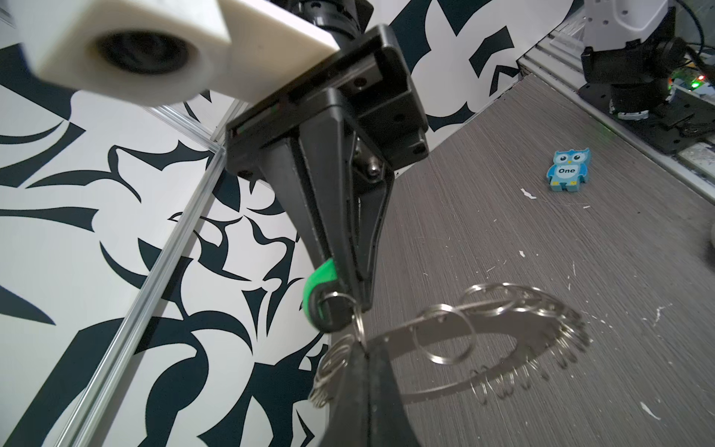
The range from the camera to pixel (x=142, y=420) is 38.2 cm.
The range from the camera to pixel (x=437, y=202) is 61.7 cm.
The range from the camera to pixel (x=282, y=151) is 11.1 cm.
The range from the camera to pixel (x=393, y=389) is 6.9 cm.
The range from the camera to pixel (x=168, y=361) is 43.6 cm.
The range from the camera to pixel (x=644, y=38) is 30.0 cm.
